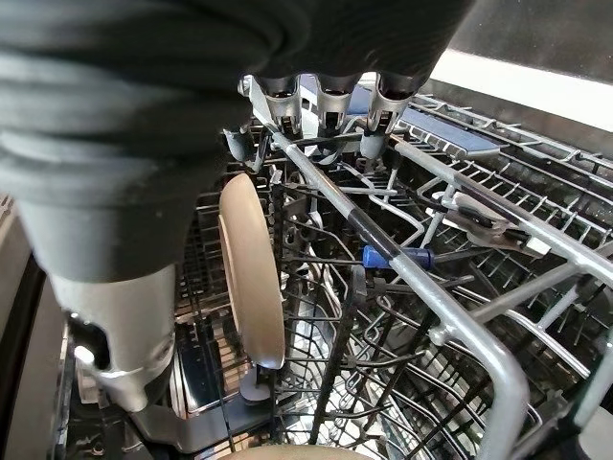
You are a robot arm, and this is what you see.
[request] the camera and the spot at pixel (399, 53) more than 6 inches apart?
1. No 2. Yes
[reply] 1
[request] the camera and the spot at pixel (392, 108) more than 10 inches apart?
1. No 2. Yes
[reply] 1
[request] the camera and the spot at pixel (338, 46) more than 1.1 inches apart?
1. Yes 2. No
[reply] 1
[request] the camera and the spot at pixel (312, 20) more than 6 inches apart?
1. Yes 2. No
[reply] 2
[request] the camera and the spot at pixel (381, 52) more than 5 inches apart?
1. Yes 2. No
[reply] 2
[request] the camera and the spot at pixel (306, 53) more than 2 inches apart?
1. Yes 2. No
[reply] 1
